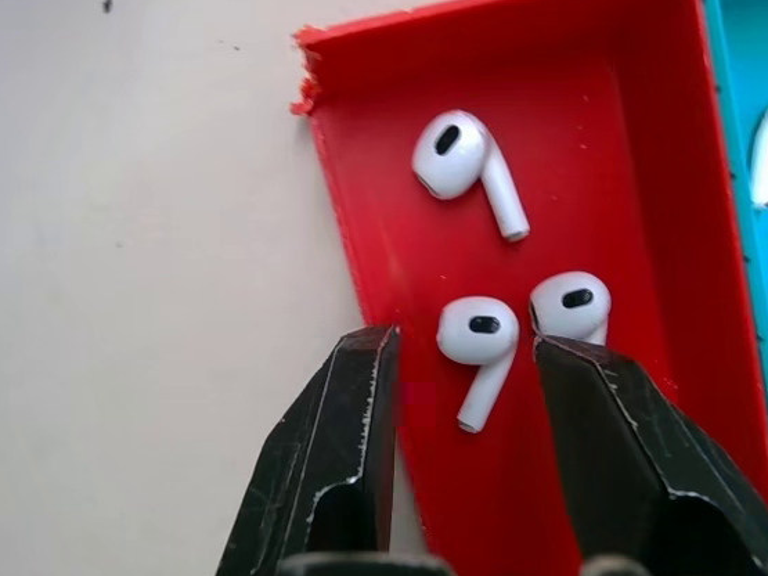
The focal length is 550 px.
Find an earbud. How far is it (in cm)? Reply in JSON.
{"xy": [455, 153], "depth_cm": 11.0}
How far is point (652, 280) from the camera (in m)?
0.13
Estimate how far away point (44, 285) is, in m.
0.12
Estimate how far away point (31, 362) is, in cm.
11.8
